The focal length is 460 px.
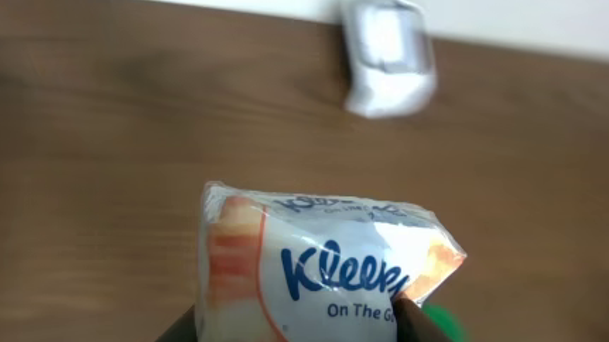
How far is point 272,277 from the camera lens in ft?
0.24

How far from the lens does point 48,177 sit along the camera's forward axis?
0.43 m

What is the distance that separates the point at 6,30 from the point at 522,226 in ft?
2.10

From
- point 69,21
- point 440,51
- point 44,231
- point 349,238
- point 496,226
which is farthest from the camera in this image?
point 440,51

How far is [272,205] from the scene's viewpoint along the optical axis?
79 millimetres

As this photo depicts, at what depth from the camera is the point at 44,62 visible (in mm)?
469

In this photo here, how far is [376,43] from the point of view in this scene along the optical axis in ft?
1.71

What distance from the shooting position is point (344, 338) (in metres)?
0.07

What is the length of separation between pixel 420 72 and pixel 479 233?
0.682 feet

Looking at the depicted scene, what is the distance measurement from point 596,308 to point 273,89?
0.48 metres

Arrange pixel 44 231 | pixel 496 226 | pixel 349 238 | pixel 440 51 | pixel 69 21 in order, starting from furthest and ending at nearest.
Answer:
pixel 440 51 → pixel 496 226 → pixel 69 21 → pixel 44 231 → pixel 349 238

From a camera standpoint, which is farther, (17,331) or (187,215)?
(187,215)

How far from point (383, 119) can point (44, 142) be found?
382mm

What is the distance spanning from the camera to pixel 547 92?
2.302 ft

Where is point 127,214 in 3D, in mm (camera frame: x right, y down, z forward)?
(-170, 41, 439)

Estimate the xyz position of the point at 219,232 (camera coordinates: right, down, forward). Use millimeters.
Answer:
(-14, 10, 77)

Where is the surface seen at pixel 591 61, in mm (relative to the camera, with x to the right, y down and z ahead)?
(479, -183, 764)

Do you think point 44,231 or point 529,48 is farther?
point 529,48

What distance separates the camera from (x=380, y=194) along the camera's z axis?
0.54 meters

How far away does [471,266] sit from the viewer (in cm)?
54.1

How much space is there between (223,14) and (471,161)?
367 mm

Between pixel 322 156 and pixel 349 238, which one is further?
pixel 322 156

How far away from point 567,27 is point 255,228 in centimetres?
73.5
